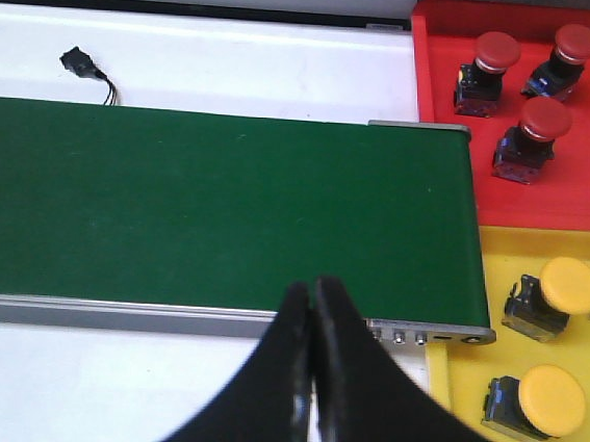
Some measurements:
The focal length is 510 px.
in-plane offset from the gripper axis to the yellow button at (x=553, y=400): Right by 13 centimeters; down by 14 centimeters.
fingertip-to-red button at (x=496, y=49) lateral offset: Right by 15 centimeters.
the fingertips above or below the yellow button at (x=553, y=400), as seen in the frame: Above.
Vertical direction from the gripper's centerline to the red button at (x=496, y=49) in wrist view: Up.
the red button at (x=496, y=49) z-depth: 42 centimeters.
